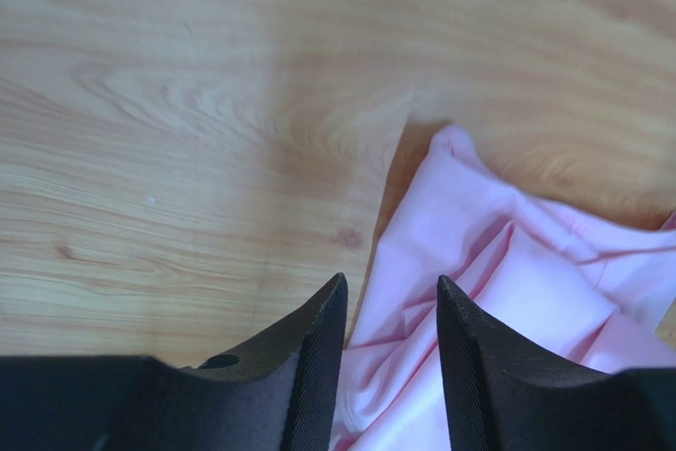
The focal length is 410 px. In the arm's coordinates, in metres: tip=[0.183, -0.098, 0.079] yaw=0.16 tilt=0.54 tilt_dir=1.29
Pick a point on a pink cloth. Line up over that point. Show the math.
Pink cloth: at (578, 277)
Where the gripper would land: (359, 214)
Gap right in the image ≈ 0.131 m
Gap up in the image ≈ -0.044 m
Image right, in the arm's axes = (cos(yaw), sin(yaw)) = (cos(0.16), sin(0.16)) = (0.987, 0.159)
Image up, in the arm's axes = (-sin(yaw), cos(yaw)) = (-0.159, 0.987)
Move = gap right × image right + gap up × image up = 0.131 × (0.987, 0.159) + (-0.044) × (-0.159, 0.987) = (0.136, -0.023) m
New position = tip + move = (0.183, -0.098) + (0.136, -0.023) = (0.319, -0.121) m
Length of the move = √(0.136² + (-0.023)²) = 0.138 m
Lined up before the move (within 0.02 m)? 0.138 ≥ 0.02, so no
